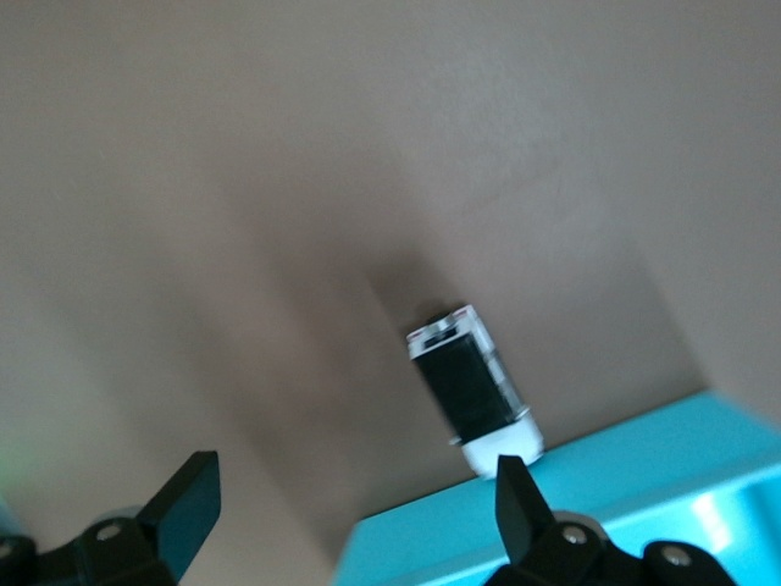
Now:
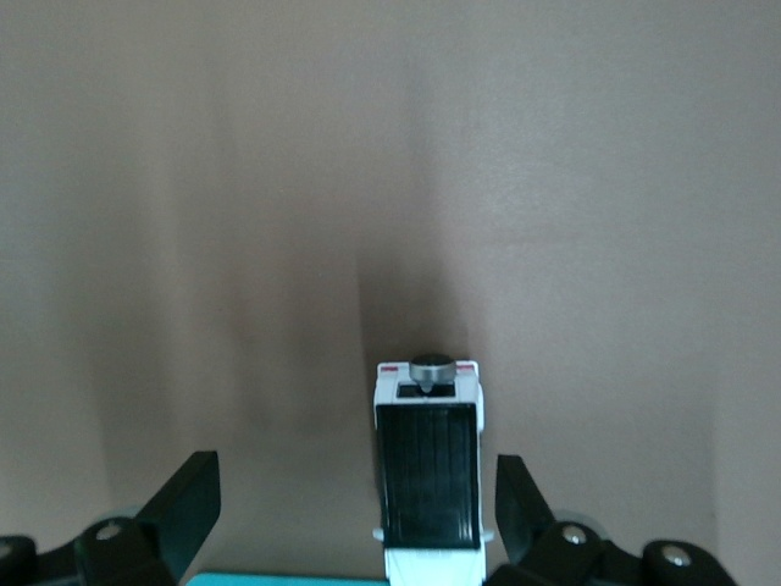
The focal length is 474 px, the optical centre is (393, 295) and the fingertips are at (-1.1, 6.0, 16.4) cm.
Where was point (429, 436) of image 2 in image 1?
[453, 364]
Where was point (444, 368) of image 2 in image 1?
[447, 318]
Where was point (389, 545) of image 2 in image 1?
[462, 443]
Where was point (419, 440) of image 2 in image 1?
[447, 369]
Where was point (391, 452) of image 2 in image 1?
[434, 385]
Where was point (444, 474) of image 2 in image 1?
[471, 383]
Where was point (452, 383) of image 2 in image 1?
[454, 327]
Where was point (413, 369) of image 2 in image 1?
[428, 328]
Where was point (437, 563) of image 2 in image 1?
[493, 441]
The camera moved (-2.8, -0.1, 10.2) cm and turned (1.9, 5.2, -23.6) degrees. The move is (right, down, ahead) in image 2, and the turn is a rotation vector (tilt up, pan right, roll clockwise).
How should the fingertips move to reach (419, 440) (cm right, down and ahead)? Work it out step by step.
Same point in image 1: (447, 369)
Lens distortion: small
Without the rotation = (447, 369) rotated by (-1.9, -5.2, 23.6) degrees = (368, 391)
Shift in x = 368 - 419 = -51 px
Pixels from centre = 368 - 393 = -25 px
Depth = (focal length × move right - pixels from centre × move ahead) / shift = (474 × (-2.8) - (-25) × 10.2) / (-51) = (-1327.2 - (-255)) / (-51) = -1072.2 / (-51) = 21.0 cm
Right of the camera = (x - centre x) × depth / focal length = (419 - 393) × 21.0 / 474 = 1.2 cm
Down from the camera = (y - centre y) × depth / focal length = (440 - 295) × 21.0 / 474 = 6.4 cm
Offset = (right, down, depth) - fingertips = (1.2, 6.4, 21.0) - (-1.1, 6.0, 16.4) = (2.3, 0.4, 4.6) cm
If I closed now, would that point be between the fingertips? no
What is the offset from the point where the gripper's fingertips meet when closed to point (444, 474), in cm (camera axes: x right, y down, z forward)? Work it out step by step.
Same point in image 1: (471, 383)
Lens distortion: small
Without the rotation = (471, 383) rotated by (-1.9, -5.2, 23.6) degrees = (384, 413)
Shift in y = 413 - 474 = -61 px
Pixels from centre = 413 - 295 = 118 px
Depth = (focal length × move down - pixels from centre × move ahead) / shift = (474 × (-0.1) - 118 × 10.2) / (-61) = (-47.4 - 1203.6) / (-61) = -1251 / (-61) = 20.5 cm
Right of the camera = (x - centre x) × depth / focal length = (444 - 393) × 20.5 / 474 = 2.2 cm
Down from the camera = (y - centre y) × depth / focal length = (474 - 295) × 20.5 / 474 = 7.7 cm
Offset = (right, down, depth) - fingertips = (2.2, 7.7, 20.5) - (-1.1, 6.0, 16.4) = (3.3, 1.7, 4.1) cm
If I closed now, would that point be between the fingertips? no
